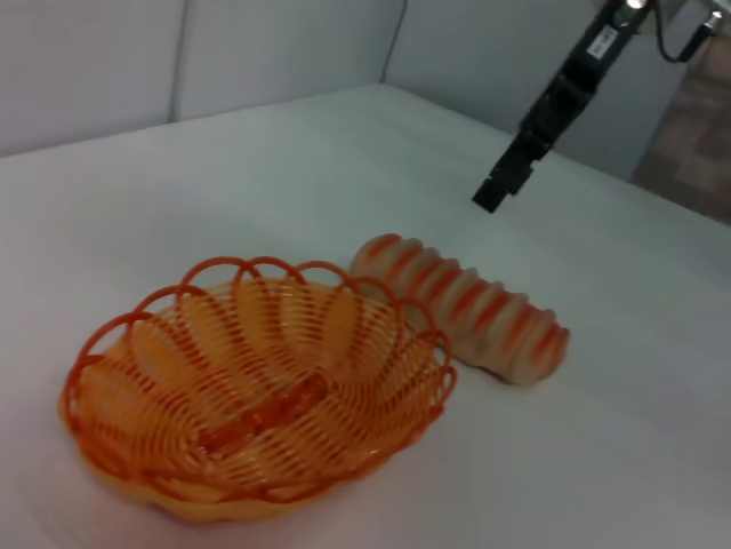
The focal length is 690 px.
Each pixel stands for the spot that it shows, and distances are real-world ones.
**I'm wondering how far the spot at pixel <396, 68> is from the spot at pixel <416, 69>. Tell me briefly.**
Looks like 2.6 centimeters.

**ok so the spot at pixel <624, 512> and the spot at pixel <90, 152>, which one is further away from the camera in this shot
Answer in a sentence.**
The spot at pixel <90, 152> is the farther one.

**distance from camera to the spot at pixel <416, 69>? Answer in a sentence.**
The camera is 92.3 centimeters from the spot at pixel <416, 69>.

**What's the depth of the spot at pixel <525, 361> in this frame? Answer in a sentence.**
The spot at pixel <525, 361> sits about 40.1 centimeters away.

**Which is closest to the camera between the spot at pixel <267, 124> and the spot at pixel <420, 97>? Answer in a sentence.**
The nearer one is the spot at pixel <267, 124>.

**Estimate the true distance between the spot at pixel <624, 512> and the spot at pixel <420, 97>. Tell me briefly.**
Around 66.6 centimeters, point to point.

